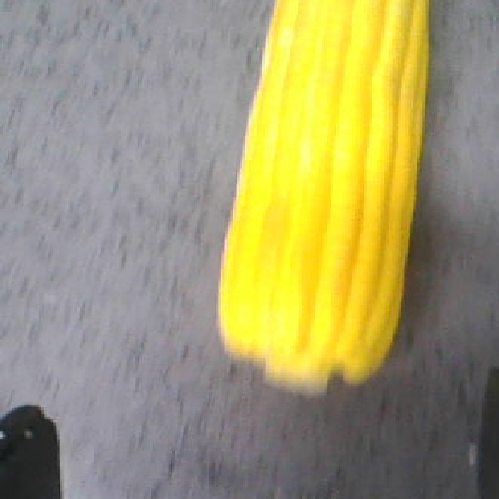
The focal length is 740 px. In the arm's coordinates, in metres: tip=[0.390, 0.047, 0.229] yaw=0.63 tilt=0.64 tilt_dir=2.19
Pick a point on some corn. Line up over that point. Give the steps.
Corn: pixel (336, 148)
Where the gripper would land: (277, 459)
Gap right in the image ≈ 0.018 m
Gap up in the image ≈ 0.081 m
Image right, in the arm's axes = (cos(yaw), sin(yaw)) = (cos(0.63), sin(0.63)) = (0.808, 0.589)
Image up, in the arm's axes = (-sin(yaw), cos(yaw)) = (-0.589, 0.808)
Move = gap right * image right + gap up * image up = 0.018 * (0.808, 0.589) + 0.081 * (-0.589, 0.808) = (-0.033, 0.076) m
Goal = tip + move = (0.390, 0.047) + (-0.033, 0.076) = (0.357, 0.123) m
Distance to move = sqrt((-0.033)^2 + 0.076^2) = 0.083 m
Lined up before the move (within 0.02 m)? 0.083 >= 0.02, so no
